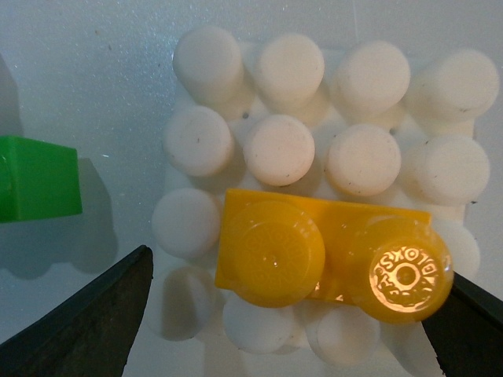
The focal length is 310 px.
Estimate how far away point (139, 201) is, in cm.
14.8
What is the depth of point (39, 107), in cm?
15.3
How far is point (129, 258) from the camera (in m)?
0.09
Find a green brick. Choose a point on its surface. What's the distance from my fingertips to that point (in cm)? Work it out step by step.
Where the fingertips would meet: at (278, 258), depth ≈ 10.2 cm
Green brick: at (36, 177), depth ≈ 11.9 cm
Ahead = object depth − fingertip depth = 11.9 − 10.2 = 1.7 cm
Right of the fingertips ≈ -9.1 cm
Down from the fingertips ≈ -2.7 cm
Distance = √(ahead² + right² + down²) = √(1.7² + (-9.1)² + (-2.7)²) = 9.6 cm
